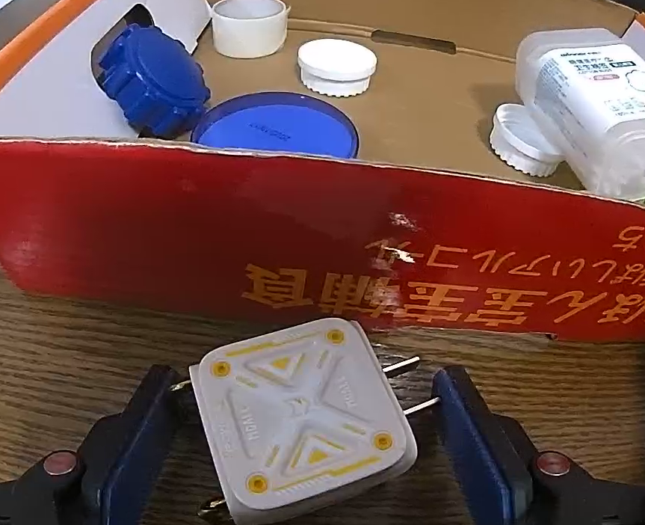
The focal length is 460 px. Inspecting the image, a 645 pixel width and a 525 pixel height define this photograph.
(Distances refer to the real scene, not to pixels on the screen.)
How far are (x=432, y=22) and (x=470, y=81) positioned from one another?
0.053 metres

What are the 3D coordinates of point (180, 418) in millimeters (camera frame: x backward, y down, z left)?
(-110, 40, 36)

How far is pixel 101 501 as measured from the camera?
63mm

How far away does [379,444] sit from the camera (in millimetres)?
90

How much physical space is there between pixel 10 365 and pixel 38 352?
0.012 metres

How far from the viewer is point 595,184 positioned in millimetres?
158

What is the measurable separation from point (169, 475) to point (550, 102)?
0.198m

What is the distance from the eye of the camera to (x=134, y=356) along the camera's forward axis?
13.0cm

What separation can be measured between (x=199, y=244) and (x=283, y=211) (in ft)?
0.083

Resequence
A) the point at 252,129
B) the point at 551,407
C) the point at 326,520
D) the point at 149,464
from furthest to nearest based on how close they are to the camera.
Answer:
the point at 252,129 > the point at 551,407 > the point at 326,520 > the point at 149,464

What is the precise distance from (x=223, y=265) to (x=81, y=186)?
0.134ft

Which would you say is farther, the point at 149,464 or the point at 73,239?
the point at 73,239

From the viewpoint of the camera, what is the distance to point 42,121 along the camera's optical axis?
12.7 cm

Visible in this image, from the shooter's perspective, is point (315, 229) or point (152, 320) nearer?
point (315, 229)

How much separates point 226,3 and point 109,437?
0.253 metres

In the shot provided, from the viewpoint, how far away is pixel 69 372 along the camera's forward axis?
0.123m

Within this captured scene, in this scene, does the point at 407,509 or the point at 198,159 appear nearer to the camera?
the point at 198,159

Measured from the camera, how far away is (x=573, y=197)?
0.287 ft

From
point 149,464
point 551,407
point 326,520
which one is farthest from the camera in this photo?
point 551,407

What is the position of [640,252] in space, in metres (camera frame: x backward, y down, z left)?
(-0.101, -0.002, -0.084)

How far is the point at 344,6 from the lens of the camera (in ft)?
0.861

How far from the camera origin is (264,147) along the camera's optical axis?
0.168m

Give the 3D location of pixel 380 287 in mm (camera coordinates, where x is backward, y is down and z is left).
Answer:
(-119, 6, -15)
